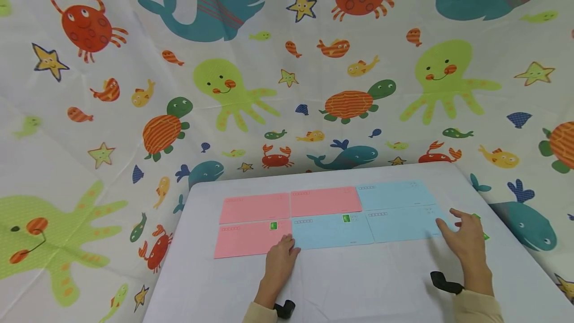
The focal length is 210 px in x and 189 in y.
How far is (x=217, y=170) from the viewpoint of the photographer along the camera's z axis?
85.8cm

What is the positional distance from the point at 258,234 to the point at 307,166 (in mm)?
405

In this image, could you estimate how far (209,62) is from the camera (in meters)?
0.576

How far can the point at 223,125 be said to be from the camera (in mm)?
723

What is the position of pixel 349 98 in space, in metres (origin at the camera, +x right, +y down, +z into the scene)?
(0.178, -0.218, 0.645)

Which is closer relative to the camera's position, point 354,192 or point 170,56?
point 170,56

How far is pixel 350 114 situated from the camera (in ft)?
2.260

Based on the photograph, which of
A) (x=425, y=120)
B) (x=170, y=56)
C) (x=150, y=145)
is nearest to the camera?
(x=170, y=56)

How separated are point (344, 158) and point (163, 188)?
66.5 cm

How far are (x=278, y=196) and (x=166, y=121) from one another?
0.445 meters

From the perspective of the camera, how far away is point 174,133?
679 mm

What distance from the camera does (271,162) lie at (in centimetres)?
89.8

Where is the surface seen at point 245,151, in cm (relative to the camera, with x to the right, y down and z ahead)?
(-18.3, -4.7, 83.0)

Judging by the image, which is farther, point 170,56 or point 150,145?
point 150,145

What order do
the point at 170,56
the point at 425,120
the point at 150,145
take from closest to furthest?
the point at 170,56
the point at 150,145
the point at 425,120

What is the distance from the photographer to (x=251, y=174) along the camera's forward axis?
0.929 metres

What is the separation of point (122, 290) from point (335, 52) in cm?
85.5

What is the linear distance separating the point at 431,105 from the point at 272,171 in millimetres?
640

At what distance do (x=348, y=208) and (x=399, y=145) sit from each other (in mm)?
327

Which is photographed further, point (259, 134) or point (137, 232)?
point (259, 134)

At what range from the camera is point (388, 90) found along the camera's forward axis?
619 mm

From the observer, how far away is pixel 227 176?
0.906 m

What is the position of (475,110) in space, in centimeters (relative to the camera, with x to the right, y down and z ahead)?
(55.2, -17.3, 63.2)
